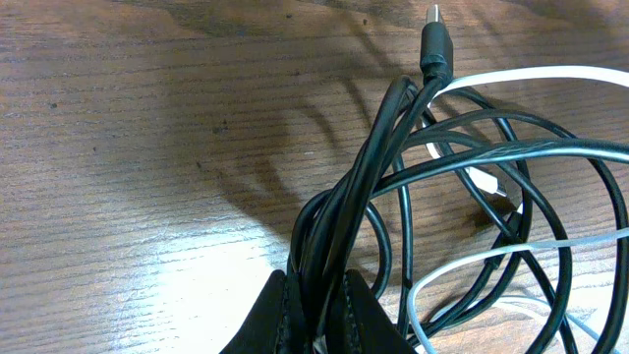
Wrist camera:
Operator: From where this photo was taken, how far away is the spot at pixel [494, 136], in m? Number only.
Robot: 0.170
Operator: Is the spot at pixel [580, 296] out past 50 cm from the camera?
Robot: No
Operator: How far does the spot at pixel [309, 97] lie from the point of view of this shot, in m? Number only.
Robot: 0.145
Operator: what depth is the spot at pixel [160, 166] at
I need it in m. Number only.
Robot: 0.132
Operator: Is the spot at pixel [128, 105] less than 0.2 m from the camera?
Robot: Yes
